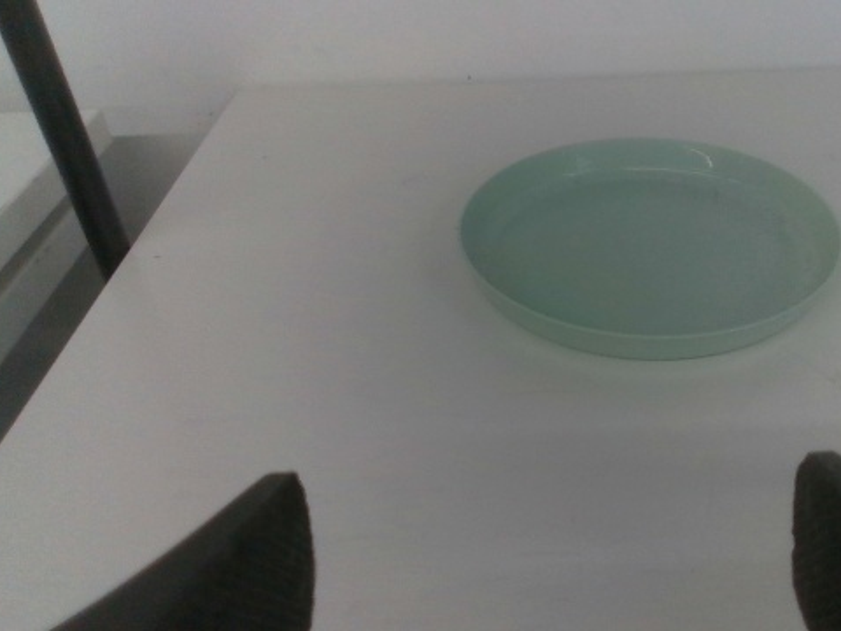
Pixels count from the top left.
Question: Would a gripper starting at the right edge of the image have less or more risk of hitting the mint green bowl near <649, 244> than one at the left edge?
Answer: more

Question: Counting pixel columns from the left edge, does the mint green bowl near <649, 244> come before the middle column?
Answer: no

